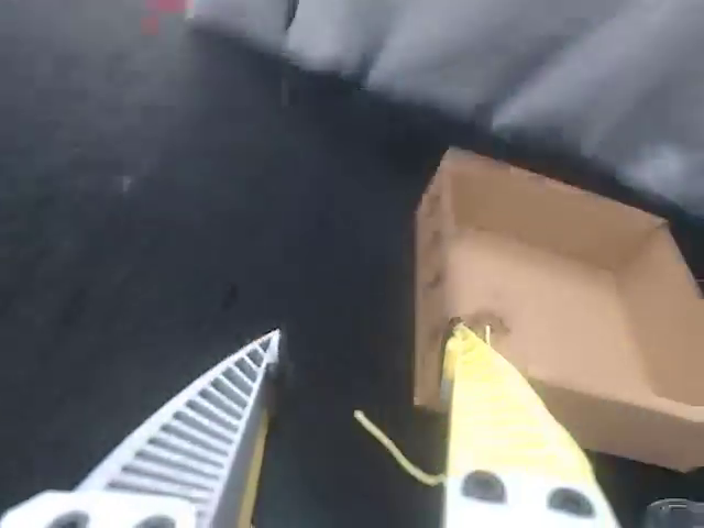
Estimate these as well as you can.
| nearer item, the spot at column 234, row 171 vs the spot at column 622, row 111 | The spot at column 234, row 171. |
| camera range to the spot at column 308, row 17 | 44 cm. |
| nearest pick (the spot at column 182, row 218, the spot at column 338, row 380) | The spot at column 338, row 380. |
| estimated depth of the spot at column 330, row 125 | 43 cm. |
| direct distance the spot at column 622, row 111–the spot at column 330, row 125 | 24 cm. |
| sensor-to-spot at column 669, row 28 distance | 35 cm. |
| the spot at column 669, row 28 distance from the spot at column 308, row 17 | 28 cm. |
